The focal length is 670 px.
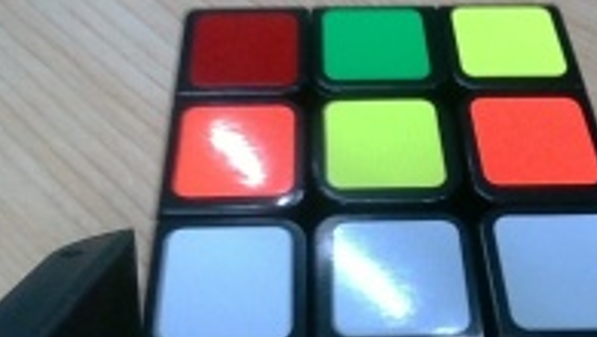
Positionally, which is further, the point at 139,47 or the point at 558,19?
the point at 139,47

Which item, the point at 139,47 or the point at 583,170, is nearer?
the point at 583,170

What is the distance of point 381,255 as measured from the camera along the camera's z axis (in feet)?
0.217

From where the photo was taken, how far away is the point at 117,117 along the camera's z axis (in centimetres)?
16.5

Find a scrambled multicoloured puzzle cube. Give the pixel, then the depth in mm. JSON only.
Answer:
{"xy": [393, 237], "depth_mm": 67}

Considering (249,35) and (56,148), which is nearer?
(249,35)

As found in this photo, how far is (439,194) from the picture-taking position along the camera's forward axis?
0.070 metres

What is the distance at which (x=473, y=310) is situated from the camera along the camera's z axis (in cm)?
6.2

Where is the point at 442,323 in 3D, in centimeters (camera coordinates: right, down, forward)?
(1.4, 1.5, 6.2)

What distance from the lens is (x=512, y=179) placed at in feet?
0.230

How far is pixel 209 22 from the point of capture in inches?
3.32

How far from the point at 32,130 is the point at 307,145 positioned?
0.111m

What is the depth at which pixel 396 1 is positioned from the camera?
0.190 metres

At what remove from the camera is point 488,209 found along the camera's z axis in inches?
2.71

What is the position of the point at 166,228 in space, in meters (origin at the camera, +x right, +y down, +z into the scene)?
(-0.014, 0.006, 0.069)

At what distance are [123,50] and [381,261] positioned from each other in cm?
13.3
